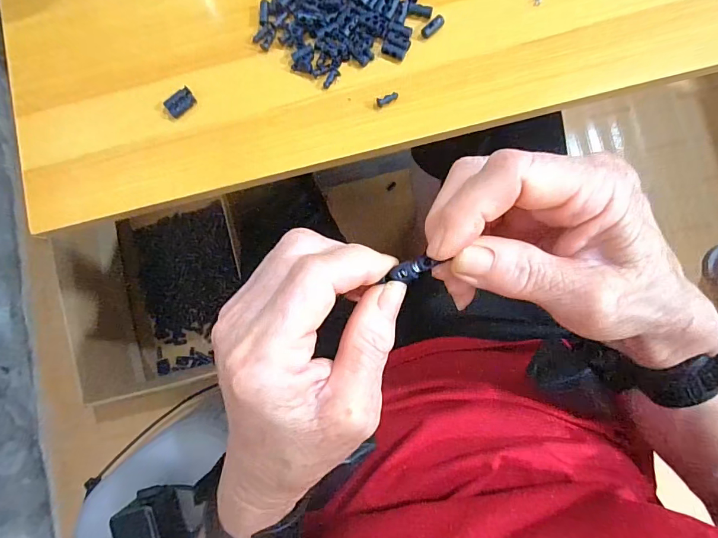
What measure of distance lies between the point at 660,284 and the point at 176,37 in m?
0.383

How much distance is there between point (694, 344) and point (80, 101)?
1.497 feet

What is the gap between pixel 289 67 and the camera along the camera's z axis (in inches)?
12.81

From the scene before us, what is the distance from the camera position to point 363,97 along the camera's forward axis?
317 mm

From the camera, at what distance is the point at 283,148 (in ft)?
1.050

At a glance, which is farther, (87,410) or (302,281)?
(87,410)

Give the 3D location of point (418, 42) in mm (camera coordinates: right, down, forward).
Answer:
(47, -176, 315)

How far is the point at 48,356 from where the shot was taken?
83.8cm

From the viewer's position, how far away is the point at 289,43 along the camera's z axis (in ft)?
1.066

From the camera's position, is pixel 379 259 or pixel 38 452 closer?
pixel 379 259

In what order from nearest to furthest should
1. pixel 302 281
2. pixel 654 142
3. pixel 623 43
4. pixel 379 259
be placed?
pixel 302 281 < pixel 379 259 < pixel 623 43 < pixel 654 142

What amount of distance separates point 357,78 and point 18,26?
0.962 ft

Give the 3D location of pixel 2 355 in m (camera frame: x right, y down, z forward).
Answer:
(-0.678, 0.165, 0.801)

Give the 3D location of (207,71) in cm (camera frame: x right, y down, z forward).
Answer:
(-12.2, -16.0, 33.5)

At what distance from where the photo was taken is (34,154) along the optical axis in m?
0.345

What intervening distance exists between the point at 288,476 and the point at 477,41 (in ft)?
1.057

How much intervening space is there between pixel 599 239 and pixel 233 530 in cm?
20.5

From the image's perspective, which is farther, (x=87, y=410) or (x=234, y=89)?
(x=87, y=410)

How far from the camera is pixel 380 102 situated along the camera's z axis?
12.32 inches

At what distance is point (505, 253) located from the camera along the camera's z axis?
0.531 feet

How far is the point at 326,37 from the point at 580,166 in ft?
0.807

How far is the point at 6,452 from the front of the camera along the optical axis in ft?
2.513

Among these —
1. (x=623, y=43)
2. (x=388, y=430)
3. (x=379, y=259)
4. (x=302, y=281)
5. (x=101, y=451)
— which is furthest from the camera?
(x=101, y=451)
